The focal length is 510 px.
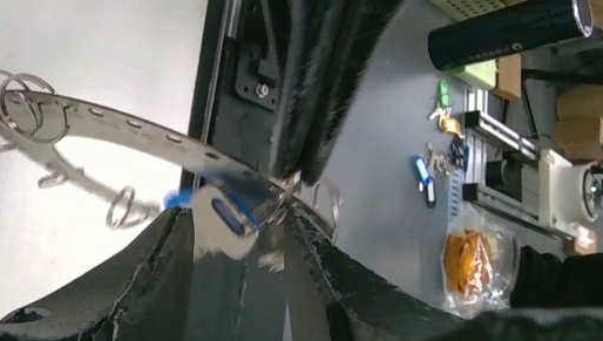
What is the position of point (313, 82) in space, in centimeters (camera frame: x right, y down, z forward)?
(0.3, -2.0, 11.8)

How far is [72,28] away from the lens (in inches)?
15.89

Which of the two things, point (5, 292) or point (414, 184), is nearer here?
point (5, 292)

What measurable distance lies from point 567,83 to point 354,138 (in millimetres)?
3570

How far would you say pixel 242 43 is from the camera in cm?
53.4

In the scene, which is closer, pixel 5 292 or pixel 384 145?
pixel 5 292

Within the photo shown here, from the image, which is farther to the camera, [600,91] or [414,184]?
[600,91]

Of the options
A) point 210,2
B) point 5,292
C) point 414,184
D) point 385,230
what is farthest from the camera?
point 414,184

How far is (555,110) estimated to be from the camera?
3.738m

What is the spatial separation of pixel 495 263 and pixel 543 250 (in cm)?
39.0

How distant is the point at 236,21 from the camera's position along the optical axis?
539 mm

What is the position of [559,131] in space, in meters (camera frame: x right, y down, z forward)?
(1.774, -0.273, 3.740)

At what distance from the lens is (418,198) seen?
0.766 meters

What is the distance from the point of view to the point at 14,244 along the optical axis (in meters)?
0.359

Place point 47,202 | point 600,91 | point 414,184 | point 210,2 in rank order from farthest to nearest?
point 600,91, point 414,184, point 210,2, point 47,202

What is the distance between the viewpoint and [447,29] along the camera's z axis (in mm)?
815

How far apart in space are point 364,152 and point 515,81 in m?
2.613

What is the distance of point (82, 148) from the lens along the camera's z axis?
0.404 m

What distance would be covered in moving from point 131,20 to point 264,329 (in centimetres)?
33.4

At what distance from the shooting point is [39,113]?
0.482 feet

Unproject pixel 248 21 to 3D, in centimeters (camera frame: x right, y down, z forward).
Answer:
(-5.8, -16.1, 54.3)

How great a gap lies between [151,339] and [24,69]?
0.365 metres

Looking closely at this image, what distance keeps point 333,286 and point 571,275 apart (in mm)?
1172
